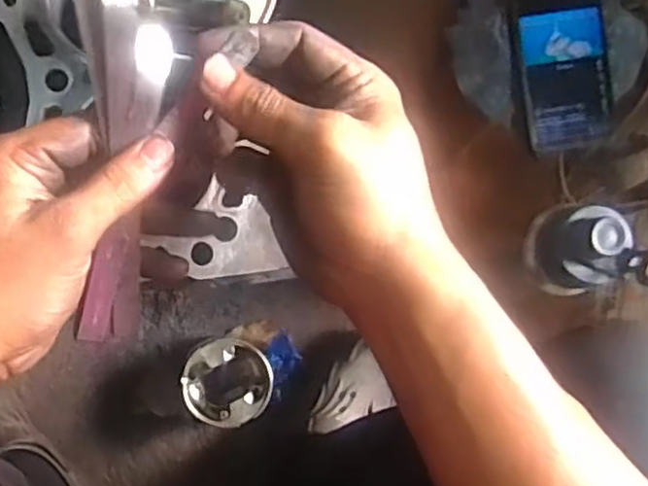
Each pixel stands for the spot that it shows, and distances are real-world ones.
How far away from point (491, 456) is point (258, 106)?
18.6 centimetres

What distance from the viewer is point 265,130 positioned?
292mm

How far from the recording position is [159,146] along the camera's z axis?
299 mm

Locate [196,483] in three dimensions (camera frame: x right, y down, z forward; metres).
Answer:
(-0.144, 0.271, 0.738)

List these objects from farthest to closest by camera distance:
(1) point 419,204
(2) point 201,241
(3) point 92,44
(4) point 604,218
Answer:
1. (4) point 604,218
2. (2) point 201,241
3. (1) point 419,204
4. (3) point 92,44

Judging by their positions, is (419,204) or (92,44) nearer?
(92,44)

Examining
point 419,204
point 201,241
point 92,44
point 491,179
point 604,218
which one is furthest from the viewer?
point 491,179

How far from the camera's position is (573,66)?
0.65 meters

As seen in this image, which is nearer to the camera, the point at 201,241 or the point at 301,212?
the point at 301,212

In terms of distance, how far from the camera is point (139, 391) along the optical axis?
0.73 metres

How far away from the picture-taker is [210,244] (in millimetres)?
452

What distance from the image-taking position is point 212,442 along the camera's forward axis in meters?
0.74

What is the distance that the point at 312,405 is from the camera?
2.379ft

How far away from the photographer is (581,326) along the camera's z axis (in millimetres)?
426

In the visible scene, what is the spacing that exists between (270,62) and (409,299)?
11.7cm

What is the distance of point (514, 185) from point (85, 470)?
1.878ft

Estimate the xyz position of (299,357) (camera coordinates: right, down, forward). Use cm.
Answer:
(-3.0, 12.9, 76.6)

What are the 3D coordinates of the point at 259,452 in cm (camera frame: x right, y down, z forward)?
(-7.3, 23.5, 74.8)

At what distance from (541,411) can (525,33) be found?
403 mm

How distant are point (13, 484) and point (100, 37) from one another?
43.5 centimetres

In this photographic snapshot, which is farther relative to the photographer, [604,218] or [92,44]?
[604,218]

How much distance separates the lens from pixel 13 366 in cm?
28.1

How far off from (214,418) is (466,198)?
385 mm
